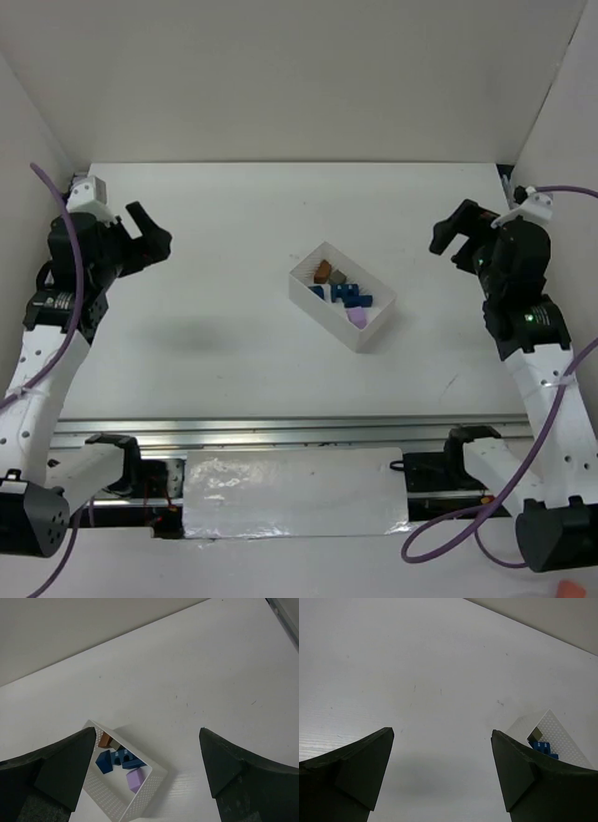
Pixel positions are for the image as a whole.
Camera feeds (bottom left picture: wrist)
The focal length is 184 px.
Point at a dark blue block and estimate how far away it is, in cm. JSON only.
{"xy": [103, 762], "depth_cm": 45.0}
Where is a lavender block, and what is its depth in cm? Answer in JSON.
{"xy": [135, 779], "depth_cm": 40.8}
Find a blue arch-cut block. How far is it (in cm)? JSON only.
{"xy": [129, 759], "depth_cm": 44.0}
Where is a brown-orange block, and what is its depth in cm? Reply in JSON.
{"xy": [106, 740], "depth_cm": 46.5}
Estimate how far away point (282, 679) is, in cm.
39.7
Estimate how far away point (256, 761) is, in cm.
8.0
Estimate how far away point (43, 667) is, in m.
0.745
